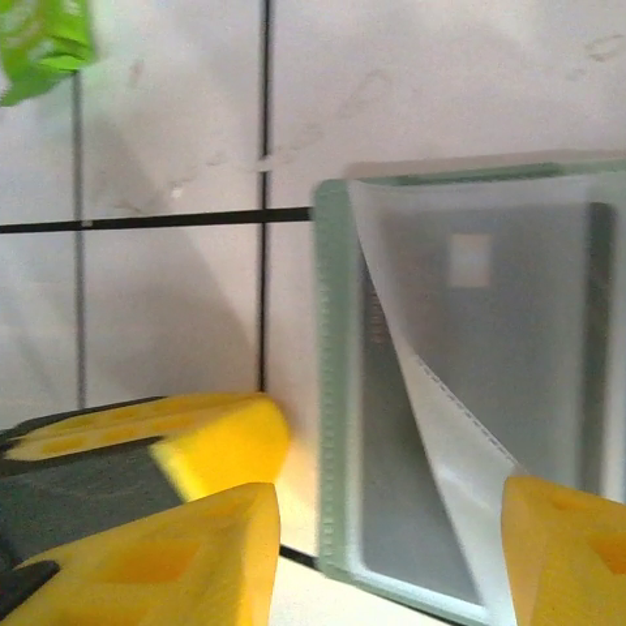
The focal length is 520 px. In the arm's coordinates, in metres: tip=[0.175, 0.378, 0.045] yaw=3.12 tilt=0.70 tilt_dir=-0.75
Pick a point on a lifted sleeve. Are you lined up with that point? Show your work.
Lifted sleeve: pixel (449, 417)
Going straight down, the gripper lands at: (447, 471)
Error right in the image ≈ 0.001 m
Error up in the image ≈ 0.012 m
Image right, in the arm's axes = (cos(yaw), sin(yaw)) = (cos(3.12), sin(3.12)) = (-1.000, 0.022)
Image up, in the arm's axes = (-sin(yaw), cos(yaw)) = (-0.022, -1.000)
Move = error right × image right + error up × image up = 0.001 × (-1.000, 0.022) + 0.012 × (-0.022, -1.000) = (-0.001, -0.012) m
Goal = tip + move = (0.175, 0.378) + (-0.001, -0.012) = (0.174, 0.366) m
Distance to move = √((-0.001)² + (-0.012)²) = 0.012 m
Lined up (within 0.02 m)? 0.012 < 0.02, so yes
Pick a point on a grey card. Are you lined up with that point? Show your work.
Grey card: pixel (481, 327)
Going straight down, the gripper lands at: (447, 471)
Error right in the image ≈ 0.009 m
Error up in the image ≈ 0.031 m
Image right, in the arm's axes = (cos(yaw), sin(yaw)) = (cos(3.12), sin(3.12)) = (-1.000, 0.022)
Image up, in the arm's axes = (-sin(yaw), cos(yaw)) = (-0.022, -1.000)
Move = error right × image right + error up × image up = 0.009 × (-1.000, 0.022) + 0.031 × (-0.022, -1.000) = (-0.010, -0.031) m
Goal = tip + move = (0.175, 0.378) + (-0.010, -0.031) = (0.165, 0.347) m
Distance to move = √((-0.010)² + (-0.031)²) = 0.033 m
Lined up (within 0.02 m)? 0.033 ≥ 0.02, so no
